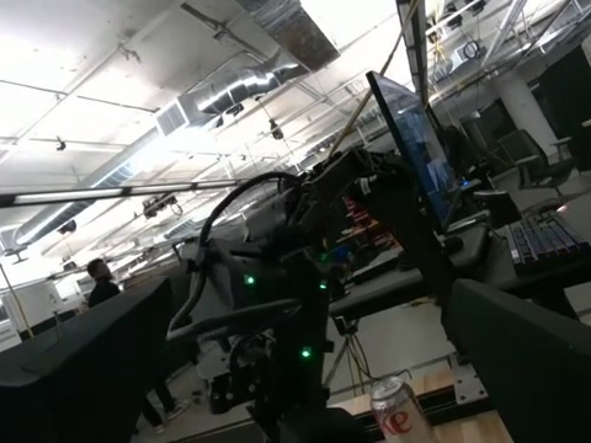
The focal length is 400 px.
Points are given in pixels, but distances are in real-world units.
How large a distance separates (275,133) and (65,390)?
5.22m

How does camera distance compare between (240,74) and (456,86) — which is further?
(456,86)

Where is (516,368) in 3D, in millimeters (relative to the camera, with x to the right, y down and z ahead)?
(46, 30, 84)

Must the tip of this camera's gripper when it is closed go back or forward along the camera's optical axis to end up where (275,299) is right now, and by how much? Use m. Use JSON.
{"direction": "forward", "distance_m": 0.202}

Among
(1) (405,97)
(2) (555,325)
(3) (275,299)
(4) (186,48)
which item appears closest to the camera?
(2) (555,325)

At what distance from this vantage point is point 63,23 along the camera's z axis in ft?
8.13

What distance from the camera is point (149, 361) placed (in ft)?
0.29

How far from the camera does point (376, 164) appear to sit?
0.53 metres

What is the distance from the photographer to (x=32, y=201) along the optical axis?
295.4 cm

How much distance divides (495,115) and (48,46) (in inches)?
179.55

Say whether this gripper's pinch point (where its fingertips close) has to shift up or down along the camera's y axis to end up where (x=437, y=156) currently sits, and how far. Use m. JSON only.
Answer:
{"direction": "up", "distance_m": 0.228}

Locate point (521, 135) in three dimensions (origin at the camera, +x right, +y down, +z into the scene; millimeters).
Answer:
(2582, -982, 4677)

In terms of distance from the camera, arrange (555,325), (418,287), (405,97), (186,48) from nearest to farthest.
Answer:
(555,325), (418,287), (405,97), (186,48)

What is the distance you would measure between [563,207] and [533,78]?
4114 millimetres

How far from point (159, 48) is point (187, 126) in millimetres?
802

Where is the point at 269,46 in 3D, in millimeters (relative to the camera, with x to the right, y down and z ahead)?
(-261, -1685, 3825)

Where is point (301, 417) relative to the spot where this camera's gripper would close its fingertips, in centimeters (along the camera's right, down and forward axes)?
(-0.1, 12.9, 19.2)

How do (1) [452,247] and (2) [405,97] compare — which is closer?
(1) [452,247]

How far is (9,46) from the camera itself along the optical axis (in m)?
2.43

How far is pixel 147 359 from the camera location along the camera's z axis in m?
0.09

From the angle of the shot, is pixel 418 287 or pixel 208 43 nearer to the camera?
pixel 418 287

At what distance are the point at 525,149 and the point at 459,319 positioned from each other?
17.431 feet

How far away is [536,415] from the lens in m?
0.08

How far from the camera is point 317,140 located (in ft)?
17.06

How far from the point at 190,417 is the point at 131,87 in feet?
10.34

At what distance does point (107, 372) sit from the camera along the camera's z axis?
72 mm

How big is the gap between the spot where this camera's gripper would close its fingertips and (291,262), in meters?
0.23
